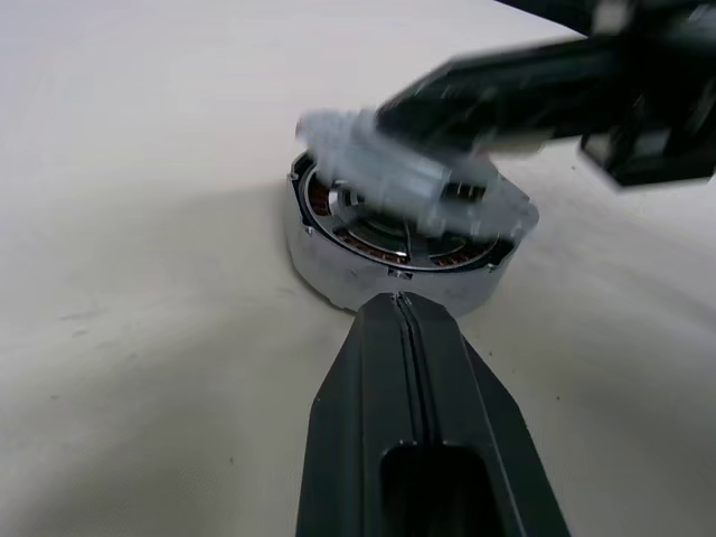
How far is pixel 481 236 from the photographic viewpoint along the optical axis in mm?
160

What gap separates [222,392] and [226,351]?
1.4cm

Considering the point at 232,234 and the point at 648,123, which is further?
the point at 232,234

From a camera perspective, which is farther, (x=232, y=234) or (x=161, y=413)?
(x=232, y=234)

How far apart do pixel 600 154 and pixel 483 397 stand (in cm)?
11.7

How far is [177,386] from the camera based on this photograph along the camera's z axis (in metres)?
0.122

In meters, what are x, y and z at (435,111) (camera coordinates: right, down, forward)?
(0.024, -0.050, 0.139)

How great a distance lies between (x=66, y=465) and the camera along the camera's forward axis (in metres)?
0.103

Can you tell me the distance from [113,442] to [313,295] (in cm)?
7.5

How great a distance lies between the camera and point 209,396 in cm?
12.2

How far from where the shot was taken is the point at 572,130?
0.456ft

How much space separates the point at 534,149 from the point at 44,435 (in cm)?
16.4

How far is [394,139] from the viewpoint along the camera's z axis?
14.6cm

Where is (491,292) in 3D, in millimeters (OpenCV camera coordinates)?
(51, 8, 170)

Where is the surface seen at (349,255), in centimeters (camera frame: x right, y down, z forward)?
(-0.3, -0.5, 14.5)

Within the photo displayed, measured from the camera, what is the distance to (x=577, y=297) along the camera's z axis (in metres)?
0.190

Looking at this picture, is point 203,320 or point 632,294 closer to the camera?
point 203,320

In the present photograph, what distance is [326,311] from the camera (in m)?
0.155

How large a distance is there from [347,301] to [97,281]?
0.268ft

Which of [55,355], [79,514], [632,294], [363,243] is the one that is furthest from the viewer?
[632,294]

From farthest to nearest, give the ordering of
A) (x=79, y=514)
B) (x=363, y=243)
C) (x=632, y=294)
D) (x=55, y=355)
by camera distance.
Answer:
(x=632, y=294), (x=363, y=243), (x=55, y=355), (x=79, y=514)

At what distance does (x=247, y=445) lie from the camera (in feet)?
0.375

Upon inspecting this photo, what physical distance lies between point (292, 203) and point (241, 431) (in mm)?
82
